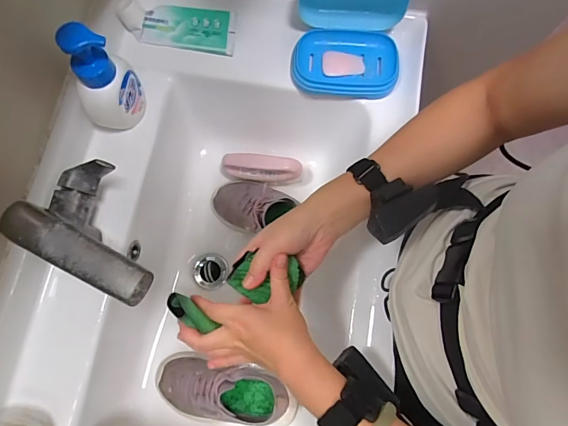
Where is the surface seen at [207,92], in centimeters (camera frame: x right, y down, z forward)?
(-12.1, -18.9, 60.0)

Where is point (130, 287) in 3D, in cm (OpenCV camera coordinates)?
(-13.2, 6.3, 32.9)

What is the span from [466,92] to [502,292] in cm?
20.7

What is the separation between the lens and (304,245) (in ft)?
1.311

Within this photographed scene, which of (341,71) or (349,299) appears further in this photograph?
(341,71)

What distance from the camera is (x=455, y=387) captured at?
1.203 feet

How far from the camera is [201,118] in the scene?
628mm

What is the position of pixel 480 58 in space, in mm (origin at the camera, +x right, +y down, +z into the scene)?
(335, -265, 664)

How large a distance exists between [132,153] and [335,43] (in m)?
0.340

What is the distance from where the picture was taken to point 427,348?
0.380m

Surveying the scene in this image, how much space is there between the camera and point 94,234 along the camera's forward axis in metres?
0.508

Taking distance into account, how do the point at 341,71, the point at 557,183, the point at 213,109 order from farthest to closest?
the point at 213,109
the point at 341,71
the point at 557,183

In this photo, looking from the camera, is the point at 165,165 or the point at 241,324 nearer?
the point at 241,324

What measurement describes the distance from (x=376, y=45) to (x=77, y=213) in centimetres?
46.6

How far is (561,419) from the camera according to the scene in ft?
0.668

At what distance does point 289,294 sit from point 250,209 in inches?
9.23

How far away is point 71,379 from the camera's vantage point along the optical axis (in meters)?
0.487

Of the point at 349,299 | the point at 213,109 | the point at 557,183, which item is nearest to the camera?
the point at 557,183

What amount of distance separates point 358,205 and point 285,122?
29.9 cm

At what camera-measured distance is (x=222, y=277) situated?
0.648 meters

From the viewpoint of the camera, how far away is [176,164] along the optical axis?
65.4cm

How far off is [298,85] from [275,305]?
1.063ft

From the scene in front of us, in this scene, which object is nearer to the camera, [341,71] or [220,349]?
[220,349]
